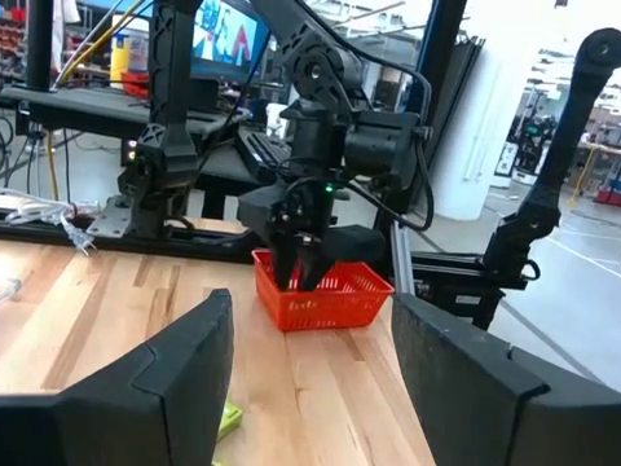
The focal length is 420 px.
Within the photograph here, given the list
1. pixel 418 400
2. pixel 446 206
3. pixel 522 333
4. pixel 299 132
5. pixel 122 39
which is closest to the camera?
pixel 418 400

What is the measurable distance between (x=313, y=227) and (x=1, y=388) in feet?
1.036

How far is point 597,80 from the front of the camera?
637 mm

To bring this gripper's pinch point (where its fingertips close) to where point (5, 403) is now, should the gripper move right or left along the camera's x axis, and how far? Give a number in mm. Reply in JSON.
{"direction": "left", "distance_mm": 27}

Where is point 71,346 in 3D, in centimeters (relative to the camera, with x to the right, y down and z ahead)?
(-22.6, 10.7, 37.6)

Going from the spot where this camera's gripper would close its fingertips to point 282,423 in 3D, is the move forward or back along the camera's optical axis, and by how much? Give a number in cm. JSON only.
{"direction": "forward", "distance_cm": 24.1}

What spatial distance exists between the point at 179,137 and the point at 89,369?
1.039 feet

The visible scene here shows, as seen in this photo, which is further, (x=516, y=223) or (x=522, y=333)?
(x=522, y=333)

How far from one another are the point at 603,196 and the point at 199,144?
557.0cm

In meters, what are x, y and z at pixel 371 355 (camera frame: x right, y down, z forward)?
(0.068, 0.137, 0.476)

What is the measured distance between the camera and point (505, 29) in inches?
149.78

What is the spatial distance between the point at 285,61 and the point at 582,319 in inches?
119.57

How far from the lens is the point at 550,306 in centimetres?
289.3

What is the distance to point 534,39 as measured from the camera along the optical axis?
3.786 meters

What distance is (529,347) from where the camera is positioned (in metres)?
2.318

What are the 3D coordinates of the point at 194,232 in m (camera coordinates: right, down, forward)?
(-0.183, -0.001, 0.647)

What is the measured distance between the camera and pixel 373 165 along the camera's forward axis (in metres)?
0.425

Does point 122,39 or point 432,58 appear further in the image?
point 122,39

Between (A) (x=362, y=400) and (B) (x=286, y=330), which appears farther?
(B) (x=286, y=330)

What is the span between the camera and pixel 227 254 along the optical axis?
616 mm

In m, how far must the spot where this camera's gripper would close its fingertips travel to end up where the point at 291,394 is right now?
0.307

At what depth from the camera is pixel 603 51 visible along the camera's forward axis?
0.624m

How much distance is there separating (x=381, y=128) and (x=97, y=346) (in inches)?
13.75

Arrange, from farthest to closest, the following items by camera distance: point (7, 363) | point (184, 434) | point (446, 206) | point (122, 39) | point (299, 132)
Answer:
point (446, 206) > point (122, 39) > point (299, 132) > point (7, 363) > point (184, 434)

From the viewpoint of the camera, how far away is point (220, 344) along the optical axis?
0.088 metres

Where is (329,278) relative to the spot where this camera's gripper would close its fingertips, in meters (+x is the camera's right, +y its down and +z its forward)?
(0.024, 0.046, 0.494)

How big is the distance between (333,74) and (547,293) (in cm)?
322.8
